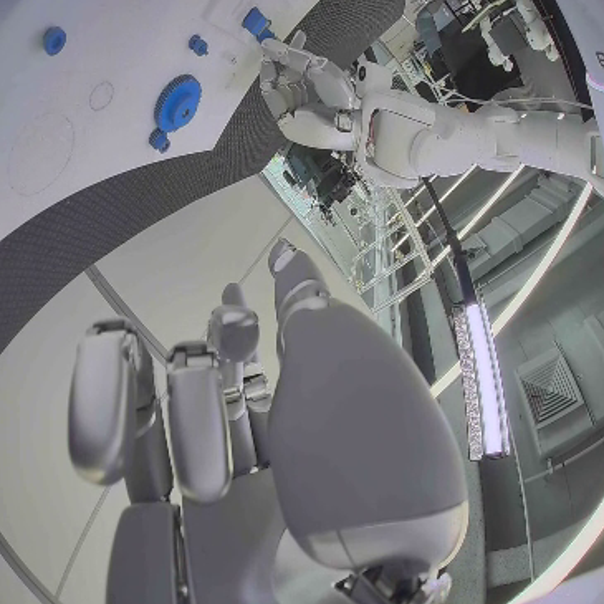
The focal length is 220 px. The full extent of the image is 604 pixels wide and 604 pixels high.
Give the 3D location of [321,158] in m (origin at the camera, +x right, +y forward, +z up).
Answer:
(0.167, 1.744, 0.965)

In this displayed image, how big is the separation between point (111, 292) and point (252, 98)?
721mm

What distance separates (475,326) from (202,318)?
1.046 m

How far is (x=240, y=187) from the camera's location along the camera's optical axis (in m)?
1.213

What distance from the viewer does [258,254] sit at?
1.302 meters

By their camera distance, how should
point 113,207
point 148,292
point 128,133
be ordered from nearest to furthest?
point 128,133, point 113,207, point 148,292

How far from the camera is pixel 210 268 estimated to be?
103.2cm

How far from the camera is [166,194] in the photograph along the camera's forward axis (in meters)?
0.360

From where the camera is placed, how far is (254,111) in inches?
15.39

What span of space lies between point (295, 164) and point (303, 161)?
3.15 inches

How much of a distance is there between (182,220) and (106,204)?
2.603 ft

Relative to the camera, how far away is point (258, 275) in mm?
1272

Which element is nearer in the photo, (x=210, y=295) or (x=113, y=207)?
(x=113, y=207)

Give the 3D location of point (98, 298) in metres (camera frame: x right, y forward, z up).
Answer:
(-0.718, 0.598, 0.031)

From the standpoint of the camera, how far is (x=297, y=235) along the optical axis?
1.426 metres

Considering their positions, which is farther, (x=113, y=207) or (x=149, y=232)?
(x=149, y=232)

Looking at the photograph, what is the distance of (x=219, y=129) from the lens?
0.344 metres

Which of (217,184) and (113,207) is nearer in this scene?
(113,207)

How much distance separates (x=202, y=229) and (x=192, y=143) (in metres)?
0.782

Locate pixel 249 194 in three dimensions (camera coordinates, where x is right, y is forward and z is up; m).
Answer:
(-0.311, 1.271, 0.519)

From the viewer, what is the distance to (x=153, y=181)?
0.297 m

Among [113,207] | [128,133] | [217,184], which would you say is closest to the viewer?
[128,133]

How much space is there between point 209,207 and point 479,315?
119.6 cm
